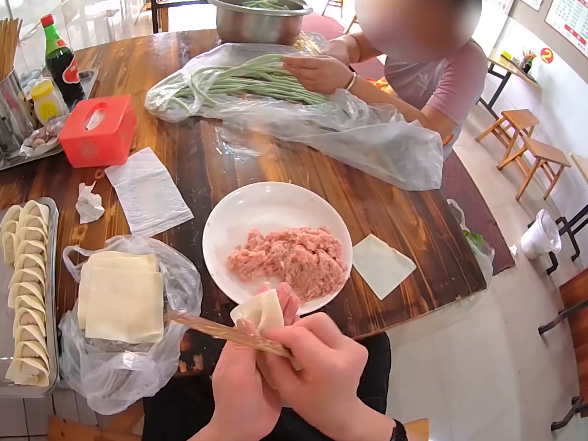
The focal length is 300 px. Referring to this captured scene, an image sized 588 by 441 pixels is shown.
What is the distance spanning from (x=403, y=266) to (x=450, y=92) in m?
0.44

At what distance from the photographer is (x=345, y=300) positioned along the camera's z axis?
391 millimetres

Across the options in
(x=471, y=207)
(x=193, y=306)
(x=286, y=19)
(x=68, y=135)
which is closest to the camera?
(x=193, y=306)

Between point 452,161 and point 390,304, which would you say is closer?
point 390,304

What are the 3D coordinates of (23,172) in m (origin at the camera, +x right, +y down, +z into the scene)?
(-0.521, -0.105, 0.392)

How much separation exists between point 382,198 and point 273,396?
1.235 feet

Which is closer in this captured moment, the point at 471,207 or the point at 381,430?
the point at 381,430

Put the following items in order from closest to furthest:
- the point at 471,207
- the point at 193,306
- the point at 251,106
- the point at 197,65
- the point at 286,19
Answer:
the point at 193,306 < the point at 251,106 < the point at 197,65 < the point at 286,19 < the point at 471,207

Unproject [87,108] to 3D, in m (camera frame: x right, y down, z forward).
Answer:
(-0.357, -0.207, 0.405)

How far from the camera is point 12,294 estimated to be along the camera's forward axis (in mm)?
247

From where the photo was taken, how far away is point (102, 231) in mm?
367

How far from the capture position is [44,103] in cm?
42.2

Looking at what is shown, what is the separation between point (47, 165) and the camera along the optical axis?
1.343 ft

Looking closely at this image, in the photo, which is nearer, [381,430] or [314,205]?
[381,430]

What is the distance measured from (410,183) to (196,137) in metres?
0.40

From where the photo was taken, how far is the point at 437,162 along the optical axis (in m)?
0.51

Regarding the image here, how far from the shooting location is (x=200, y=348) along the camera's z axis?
318 millimetres

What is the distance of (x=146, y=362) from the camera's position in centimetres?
21.7

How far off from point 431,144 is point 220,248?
427 millimetres

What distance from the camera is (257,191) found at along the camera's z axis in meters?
0.43

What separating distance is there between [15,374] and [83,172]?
352mm

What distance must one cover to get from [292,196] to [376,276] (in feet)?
0.57

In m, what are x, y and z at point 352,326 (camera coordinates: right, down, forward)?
(0.081, 0.139, 0.372)
